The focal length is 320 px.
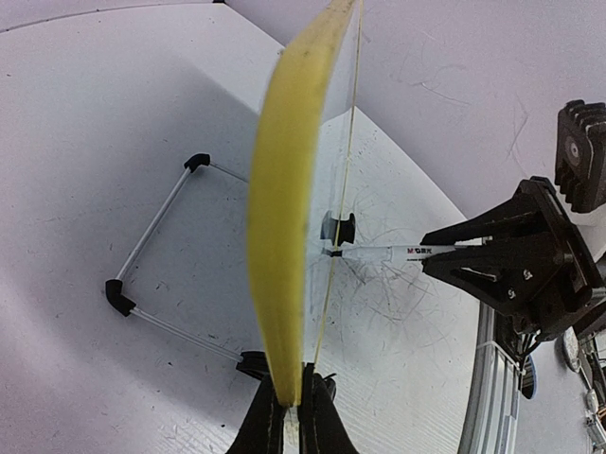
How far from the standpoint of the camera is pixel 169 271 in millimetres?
217

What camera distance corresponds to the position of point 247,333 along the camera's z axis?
8.78 inches

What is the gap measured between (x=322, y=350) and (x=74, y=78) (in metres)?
0.359

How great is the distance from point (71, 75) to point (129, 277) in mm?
236

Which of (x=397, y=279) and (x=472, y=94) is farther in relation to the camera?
(x=472, y=94)

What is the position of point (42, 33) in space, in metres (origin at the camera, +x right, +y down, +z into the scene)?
(-0.312, -0.232, 0.265)

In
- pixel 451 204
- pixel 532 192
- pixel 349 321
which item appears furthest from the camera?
pixel 451 204

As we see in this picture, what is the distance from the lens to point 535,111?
0.431 meters

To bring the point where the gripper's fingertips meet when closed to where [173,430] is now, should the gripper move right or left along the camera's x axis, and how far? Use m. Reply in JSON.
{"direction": "left", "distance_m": 0.074}

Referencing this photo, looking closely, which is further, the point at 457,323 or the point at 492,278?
the point at 457,323

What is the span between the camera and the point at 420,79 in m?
0.509

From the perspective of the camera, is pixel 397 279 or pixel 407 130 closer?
pixel 397 279

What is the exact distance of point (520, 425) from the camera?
31.2cm

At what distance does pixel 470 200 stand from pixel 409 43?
1.060ft

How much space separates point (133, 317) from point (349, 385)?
0.576ft

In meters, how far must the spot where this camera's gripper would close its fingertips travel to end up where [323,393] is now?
0.019

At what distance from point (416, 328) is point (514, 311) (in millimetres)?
155

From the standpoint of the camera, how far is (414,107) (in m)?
0.540

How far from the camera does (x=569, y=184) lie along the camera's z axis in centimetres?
12.5

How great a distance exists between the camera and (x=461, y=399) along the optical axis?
0.295m

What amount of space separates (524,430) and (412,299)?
288mm

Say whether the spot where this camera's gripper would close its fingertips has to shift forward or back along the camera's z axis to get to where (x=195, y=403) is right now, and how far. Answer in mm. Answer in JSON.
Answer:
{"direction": "forward", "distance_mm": 82}

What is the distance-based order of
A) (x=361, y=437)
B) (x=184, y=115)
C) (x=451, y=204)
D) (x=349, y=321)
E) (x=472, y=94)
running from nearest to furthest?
(x=361, y=437) < (x=349, y=321) < (x=184, y=115) < (x=472, y=94) < (x=451, y=204)

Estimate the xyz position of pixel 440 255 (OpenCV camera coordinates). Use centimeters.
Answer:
(8.5, 2.0, 17.5)

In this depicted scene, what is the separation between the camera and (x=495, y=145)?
49.8 centimetres

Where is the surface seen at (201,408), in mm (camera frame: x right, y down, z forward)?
(-59, 119, 175)

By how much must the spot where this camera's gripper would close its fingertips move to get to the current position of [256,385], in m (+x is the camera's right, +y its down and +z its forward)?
(-0.027, 0.062, 0.109)
